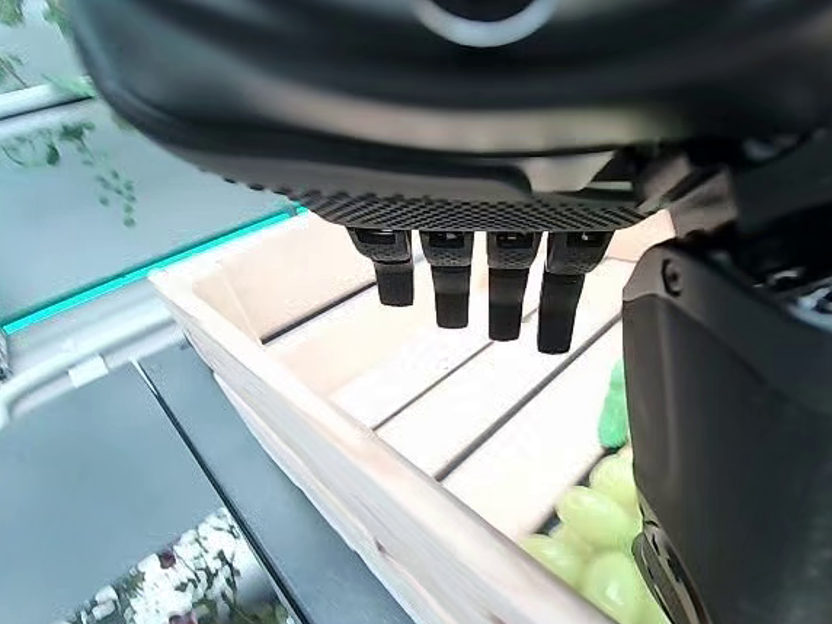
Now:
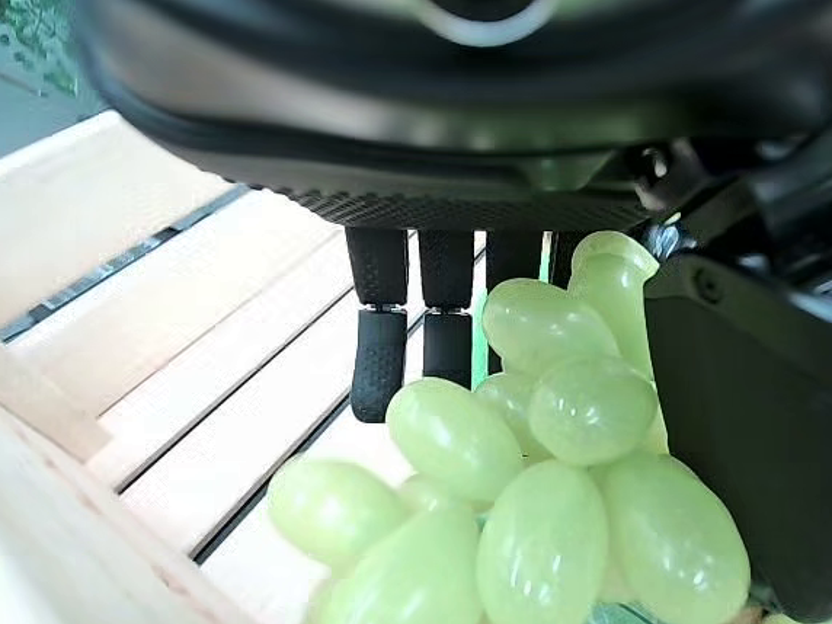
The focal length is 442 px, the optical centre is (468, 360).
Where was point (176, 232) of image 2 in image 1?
hidden
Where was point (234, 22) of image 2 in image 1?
on the gripper
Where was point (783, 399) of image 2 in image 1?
on the gripper
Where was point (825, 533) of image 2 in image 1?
on the gripper
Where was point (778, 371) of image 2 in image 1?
on the gripper
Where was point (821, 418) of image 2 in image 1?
on the gripper
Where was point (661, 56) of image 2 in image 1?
on the gripper
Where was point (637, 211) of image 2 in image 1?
on the gripper
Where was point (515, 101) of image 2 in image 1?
on the gripper
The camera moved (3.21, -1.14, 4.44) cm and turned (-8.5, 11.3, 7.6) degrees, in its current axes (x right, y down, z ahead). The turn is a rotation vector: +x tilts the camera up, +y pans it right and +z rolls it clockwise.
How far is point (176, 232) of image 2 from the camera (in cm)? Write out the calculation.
In image 1: hidden, so can't triangulate
Depth ≈ 26.0 cm
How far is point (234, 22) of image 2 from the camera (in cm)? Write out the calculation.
In image 1: it moves with the camera, so can't triangulate
Depth ≈ 4.5 cm
